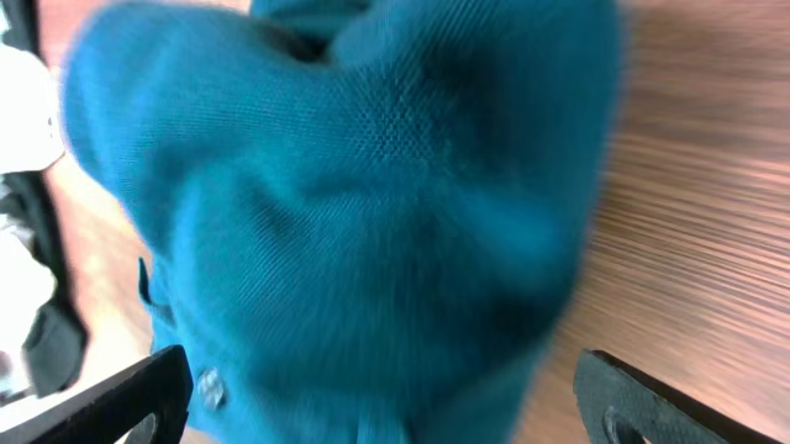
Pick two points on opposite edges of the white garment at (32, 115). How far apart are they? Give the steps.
Real size ≈ 12.2 cm
Edge pixels: (32, 54), (32, 169)
Size in pixels = 169 - 54 = 115 px
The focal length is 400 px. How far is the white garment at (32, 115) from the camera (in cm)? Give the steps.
Distance = focal length × real size / size in pixels = 400 × 12.2 / 115 = 42.4 cm
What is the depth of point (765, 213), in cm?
10.8
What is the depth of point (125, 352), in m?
0.387
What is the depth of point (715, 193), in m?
0.114
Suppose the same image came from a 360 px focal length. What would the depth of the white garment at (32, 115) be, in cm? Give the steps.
Distance = focal length × real size / size in pixels = 360 × 12.2 / 115 = 38.2 cm
